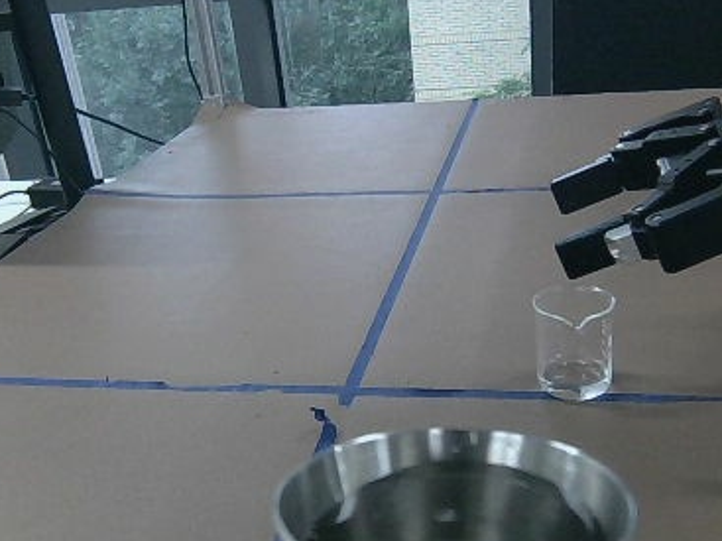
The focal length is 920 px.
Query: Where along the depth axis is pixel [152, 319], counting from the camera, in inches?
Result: Looks like 28.9 inches.
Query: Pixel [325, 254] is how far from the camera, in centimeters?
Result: Somewhere near 82.7 centimeters.
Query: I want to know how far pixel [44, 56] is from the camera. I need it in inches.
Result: Approximately 42.2 inches.
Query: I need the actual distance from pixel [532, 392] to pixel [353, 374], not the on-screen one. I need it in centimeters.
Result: 12.2 centimeters
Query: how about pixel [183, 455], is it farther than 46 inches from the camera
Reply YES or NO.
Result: NO
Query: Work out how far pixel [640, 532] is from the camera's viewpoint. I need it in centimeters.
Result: Somewhere near 44.4 centimeters.
